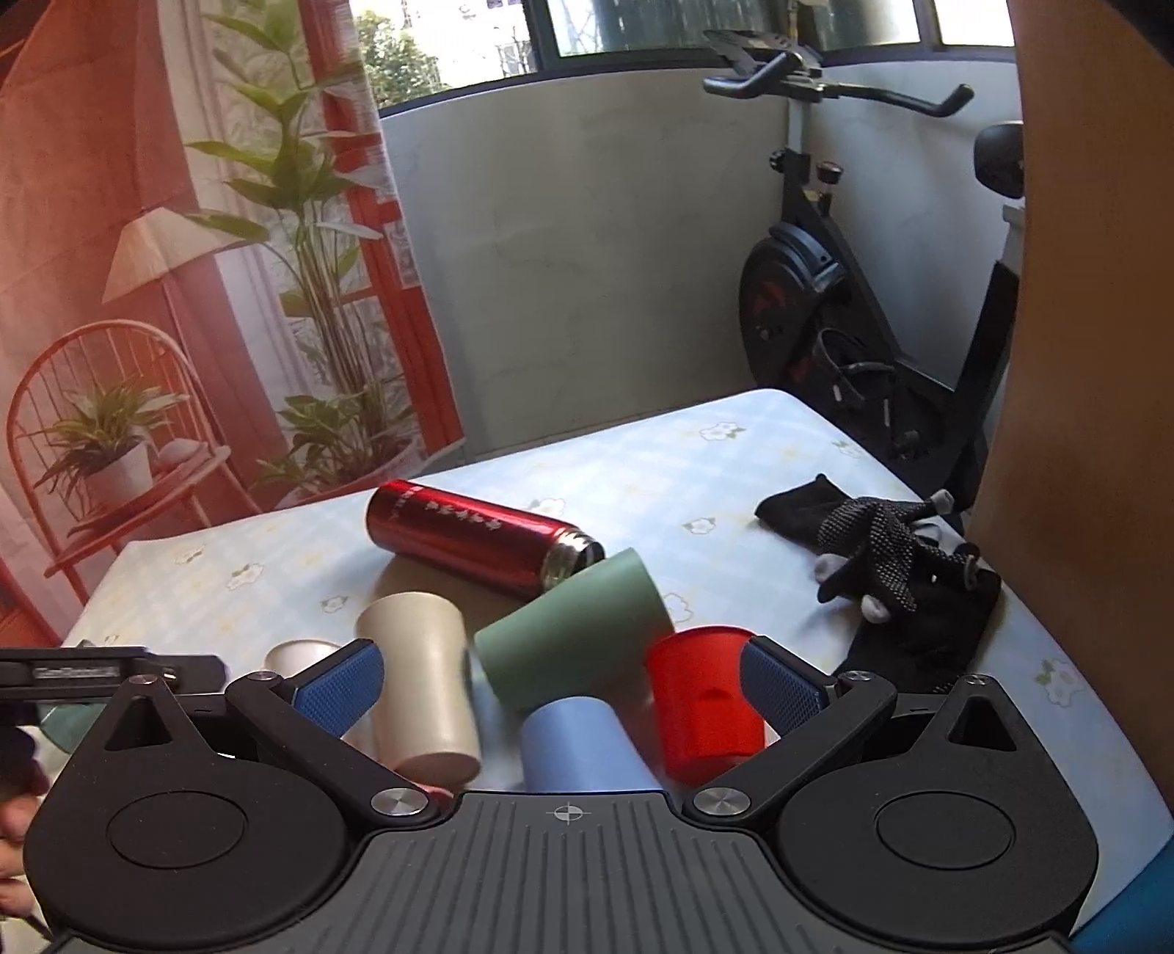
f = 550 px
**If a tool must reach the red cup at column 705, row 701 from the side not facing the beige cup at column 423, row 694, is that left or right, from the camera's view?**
Right

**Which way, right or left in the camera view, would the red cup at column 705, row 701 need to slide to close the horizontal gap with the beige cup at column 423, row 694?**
Left

